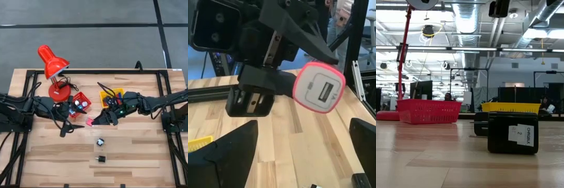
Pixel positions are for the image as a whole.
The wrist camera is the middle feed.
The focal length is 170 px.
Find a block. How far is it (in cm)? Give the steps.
Pixel: (319, 87)
Endpoints: (297, 76), (340, 98)
Span in the image = √((340 - 297)² + (98 - 76)²) = 48 px
True span ≈ 2.9 cm
Depth = focal length · true span / span in the image = 170 · 2.9 / 48 = 10.3 cm
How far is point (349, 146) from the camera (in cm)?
45.0
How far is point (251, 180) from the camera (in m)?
0.384
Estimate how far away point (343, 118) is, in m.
0.536
